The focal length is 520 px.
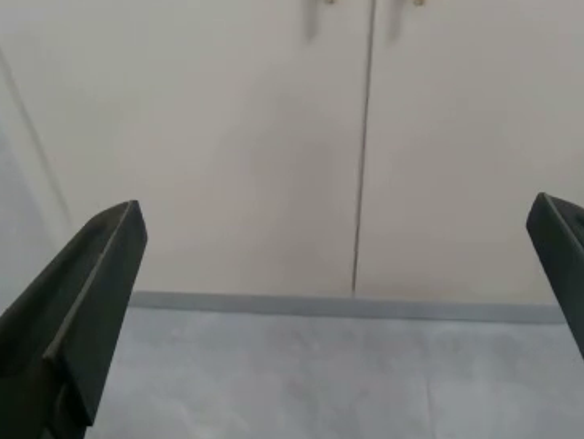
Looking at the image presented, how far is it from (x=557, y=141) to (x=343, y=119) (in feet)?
0.78

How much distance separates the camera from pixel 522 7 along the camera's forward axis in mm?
476

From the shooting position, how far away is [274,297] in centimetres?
85.6

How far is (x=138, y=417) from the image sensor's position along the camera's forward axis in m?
0.76

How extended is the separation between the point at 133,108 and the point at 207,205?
0.15 m

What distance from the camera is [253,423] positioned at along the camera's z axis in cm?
74.7

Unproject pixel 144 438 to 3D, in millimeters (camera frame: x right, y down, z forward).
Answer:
(-210, 312, 735)

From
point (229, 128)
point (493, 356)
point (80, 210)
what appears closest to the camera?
point (229, 128)

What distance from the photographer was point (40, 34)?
0.53 metres

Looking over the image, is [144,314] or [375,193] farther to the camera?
[144,314]

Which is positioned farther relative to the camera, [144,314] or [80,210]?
[144,314]

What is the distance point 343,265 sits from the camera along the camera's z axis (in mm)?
723

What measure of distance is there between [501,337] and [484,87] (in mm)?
471

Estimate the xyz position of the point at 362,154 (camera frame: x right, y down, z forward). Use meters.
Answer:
(0.081, -0.074, 0.599)

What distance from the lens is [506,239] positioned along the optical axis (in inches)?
26.31

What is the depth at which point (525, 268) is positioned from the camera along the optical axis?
0.70 meters

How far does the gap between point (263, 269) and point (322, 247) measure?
0.313 feet

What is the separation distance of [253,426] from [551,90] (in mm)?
577

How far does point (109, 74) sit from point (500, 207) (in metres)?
0.47

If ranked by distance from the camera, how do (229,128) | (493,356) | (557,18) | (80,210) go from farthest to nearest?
(493,356) → (80,210) → (229,128) → (557,18)

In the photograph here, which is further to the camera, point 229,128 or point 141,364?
point 141,364

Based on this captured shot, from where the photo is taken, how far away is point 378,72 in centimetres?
53.1

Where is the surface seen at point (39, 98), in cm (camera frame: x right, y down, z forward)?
(-27.5, -13.1, 57.5)
